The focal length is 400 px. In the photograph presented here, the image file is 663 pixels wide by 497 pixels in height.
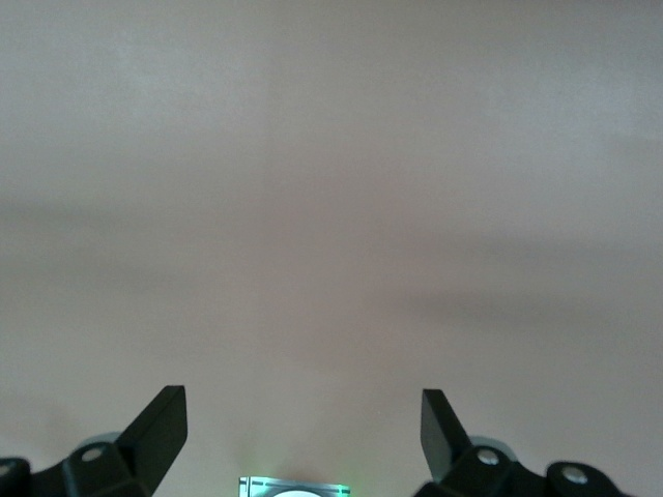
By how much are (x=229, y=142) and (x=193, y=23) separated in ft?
0.506

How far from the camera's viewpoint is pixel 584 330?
60.8 cm

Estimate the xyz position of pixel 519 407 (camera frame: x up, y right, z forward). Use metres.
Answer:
(-0.255, 0.300, 0.645)

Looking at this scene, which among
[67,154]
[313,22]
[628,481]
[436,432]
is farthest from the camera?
[628,481]

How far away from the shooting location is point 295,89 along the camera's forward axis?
531 millimetres

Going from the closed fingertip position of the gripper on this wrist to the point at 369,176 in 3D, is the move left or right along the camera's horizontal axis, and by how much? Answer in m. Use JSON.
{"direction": "right", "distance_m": 0.060}

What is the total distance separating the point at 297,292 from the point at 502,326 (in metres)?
0.317

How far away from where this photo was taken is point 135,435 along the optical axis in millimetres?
114

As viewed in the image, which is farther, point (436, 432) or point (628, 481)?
point (628, 481)

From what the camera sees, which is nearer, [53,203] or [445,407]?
[445,407]

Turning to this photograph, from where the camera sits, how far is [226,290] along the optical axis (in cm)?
60.7

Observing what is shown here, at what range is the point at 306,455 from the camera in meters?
0.682

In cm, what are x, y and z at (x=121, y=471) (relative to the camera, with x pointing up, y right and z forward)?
(-5.6, -5.4, 10.1)

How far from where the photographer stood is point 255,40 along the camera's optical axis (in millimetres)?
516

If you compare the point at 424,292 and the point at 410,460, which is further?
the point at 410,460

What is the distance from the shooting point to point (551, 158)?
0.544m

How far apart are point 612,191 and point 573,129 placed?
0.105 meters

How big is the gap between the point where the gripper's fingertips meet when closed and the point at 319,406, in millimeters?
530

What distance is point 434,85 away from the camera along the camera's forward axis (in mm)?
524

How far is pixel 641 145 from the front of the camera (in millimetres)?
537

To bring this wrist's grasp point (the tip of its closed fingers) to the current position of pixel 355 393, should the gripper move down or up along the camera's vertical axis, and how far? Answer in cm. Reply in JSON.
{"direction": "down", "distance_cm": 17.3}

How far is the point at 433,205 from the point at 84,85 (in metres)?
0.504

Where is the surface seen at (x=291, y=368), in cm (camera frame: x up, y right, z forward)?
(-18.8, -6.8, 63.9)

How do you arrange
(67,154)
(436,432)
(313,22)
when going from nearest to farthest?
(436,432), (313,22), (67,154)

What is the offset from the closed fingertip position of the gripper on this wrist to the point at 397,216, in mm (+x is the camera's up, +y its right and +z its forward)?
(107, 101, 407)

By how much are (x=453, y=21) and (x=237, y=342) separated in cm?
54.4

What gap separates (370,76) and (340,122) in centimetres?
7.1
